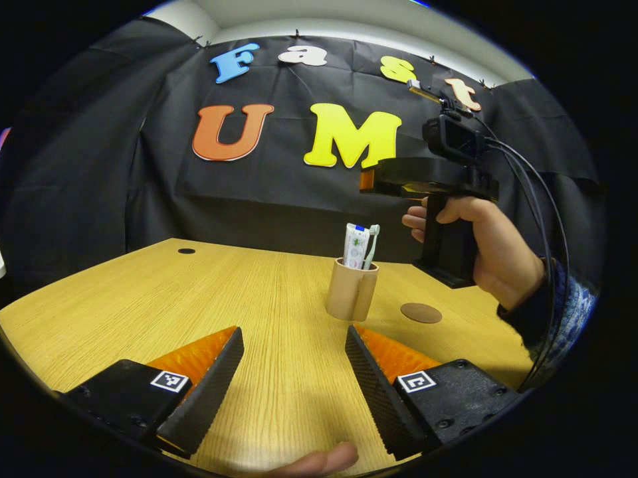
the cup at <351, 291> distance from lens:
30.2 cm.
the spot at <454, 343> depth estimate:
24.2 cm.
the toothpaste at <355, 245> depth value:
32.3 cm.
the coaster at <421, 313> vs the spot at <313, 137> nearer:
The coaster at <421, 313>.
camera range to the spot at <359, 297>:
30.2 cm.
far object the spot at <208, 359> vs the spot at <377, 330>:
The spot at <377, 330>.
the spot at <385, 93> camera distance:
64.1 cm.
the spot at <340, 211> depth (from camera):
66.9 cm.
